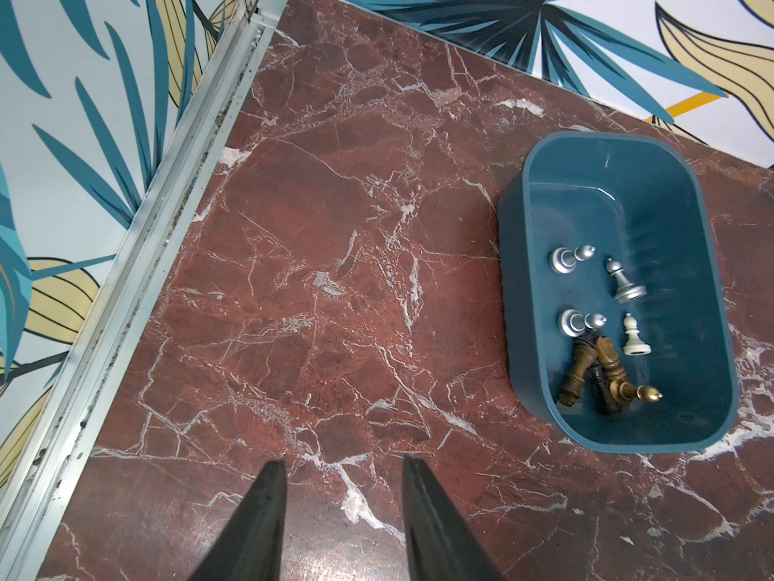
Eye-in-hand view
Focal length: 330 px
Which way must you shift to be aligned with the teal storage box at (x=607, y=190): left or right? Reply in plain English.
Easy: right.
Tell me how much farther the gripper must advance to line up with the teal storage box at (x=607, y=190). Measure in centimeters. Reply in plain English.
28.4 cm along the approach axis.
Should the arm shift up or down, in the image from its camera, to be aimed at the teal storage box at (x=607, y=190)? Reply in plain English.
Up.
